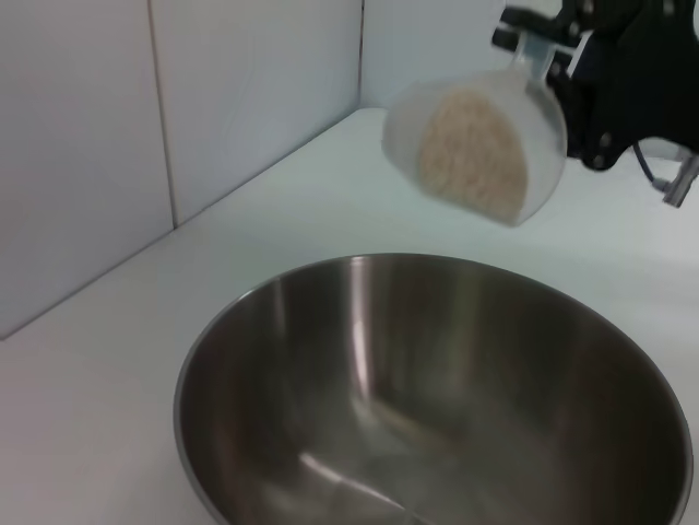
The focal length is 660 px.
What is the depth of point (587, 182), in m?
0.71
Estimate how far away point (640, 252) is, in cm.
59.0
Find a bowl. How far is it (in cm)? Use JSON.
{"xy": [437, 383], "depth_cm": 41.1}
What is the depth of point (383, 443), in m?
0.39
